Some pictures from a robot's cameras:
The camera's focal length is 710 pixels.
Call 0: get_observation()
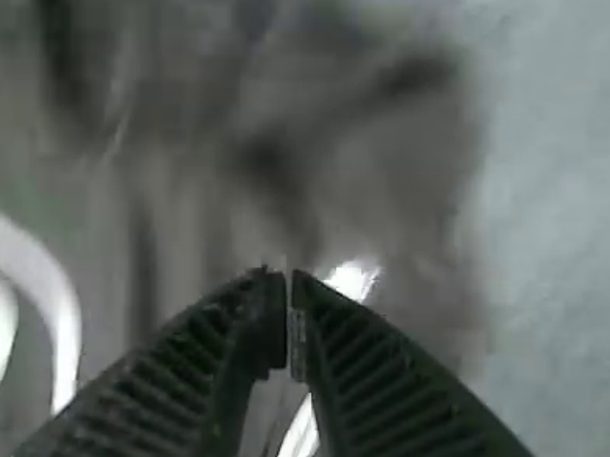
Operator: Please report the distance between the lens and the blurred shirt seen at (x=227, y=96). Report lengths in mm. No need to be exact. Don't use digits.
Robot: One hundred seventy-nine millimetres.
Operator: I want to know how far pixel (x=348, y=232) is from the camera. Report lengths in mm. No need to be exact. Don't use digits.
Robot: One hundred ninety-five millimetres.
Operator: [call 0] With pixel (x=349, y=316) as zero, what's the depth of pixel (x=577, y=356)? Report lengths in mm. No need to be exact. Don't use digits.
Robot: Ninety millimetres.
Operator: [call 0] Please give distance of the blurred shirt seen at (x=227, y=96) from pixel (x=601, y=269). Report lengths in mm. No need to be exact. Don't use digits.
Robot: One hundred thirteen millimetres.
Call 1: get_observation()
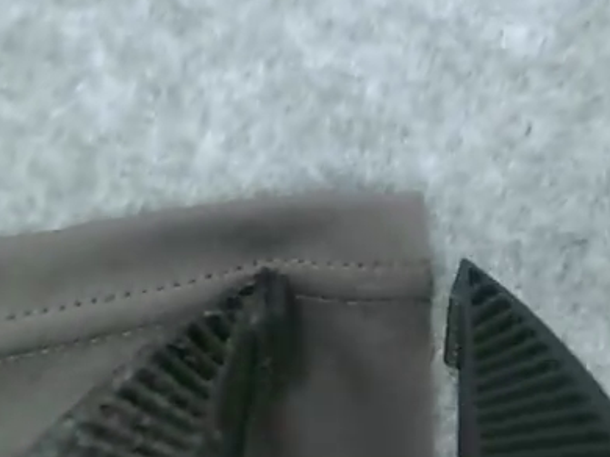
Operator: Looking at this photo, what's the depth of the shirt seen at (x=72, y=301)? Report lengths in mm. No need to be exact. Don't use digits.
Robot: One hundred sixteen millimetres.
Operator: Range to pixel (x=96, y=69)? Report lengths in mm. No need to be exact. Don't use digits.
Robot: One hundred sixteen millimetres.
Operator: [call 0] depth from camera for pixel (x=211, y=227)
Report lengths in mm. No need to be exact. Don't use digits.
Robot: One hundred ninety-five millimetres.
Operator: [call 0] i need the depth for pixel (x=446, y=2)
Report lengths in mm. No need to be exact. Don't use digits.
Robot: One hundred sixty-eight millimetres.
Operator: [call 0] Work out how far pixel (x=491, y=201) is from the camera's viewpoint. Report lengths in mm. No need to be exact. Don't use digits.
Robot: One hundred eighty-nine millimetres.
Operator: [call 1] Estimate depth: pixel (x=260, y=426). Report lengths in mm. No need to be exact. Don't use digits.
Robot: One hundred twenty-three millimetres.
